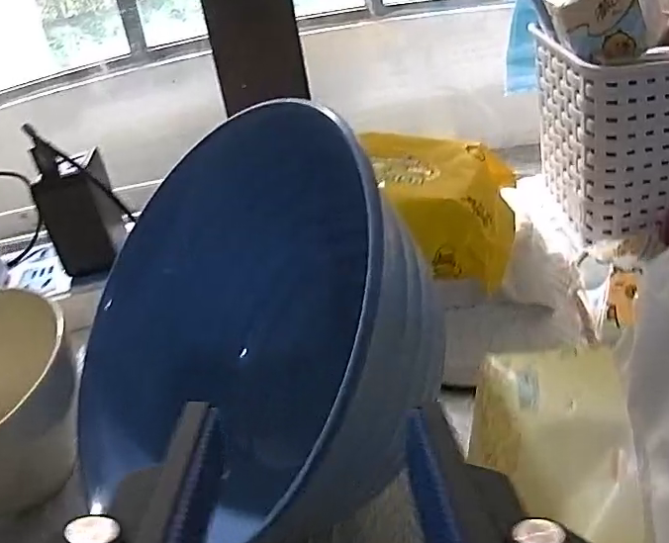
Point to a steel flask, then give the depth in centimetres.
This image doesn't seem to have a steel flask in it.

